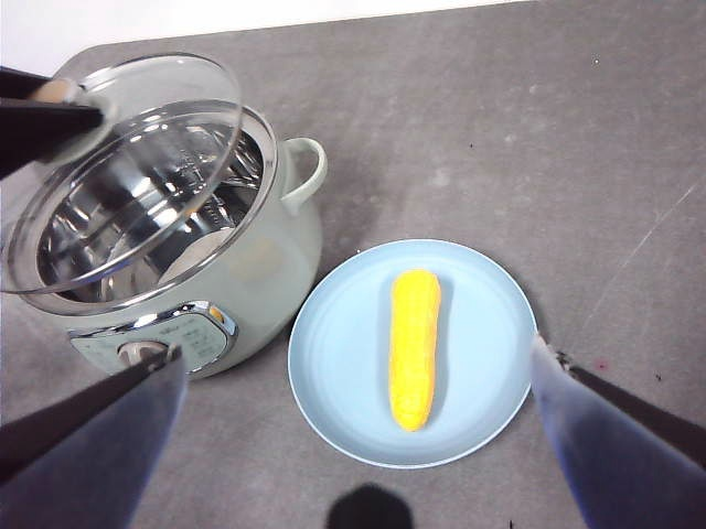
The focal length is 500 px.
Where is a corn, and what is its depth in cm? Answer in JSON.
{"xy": [416, 347], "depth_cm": 37.8}
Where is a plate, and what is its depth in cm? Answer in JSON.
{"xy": [474, 376], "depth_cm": 38.7}
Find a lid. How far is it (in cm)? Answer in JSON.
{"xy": [122, 165], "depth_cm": 47.9}
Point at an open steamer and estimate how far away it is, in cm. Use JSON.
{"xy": [266, 266], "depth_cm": 39.1}
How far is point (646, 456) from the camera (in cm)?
8.9
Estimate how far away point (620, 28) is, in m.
0.606
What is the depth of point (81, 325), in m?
0.357
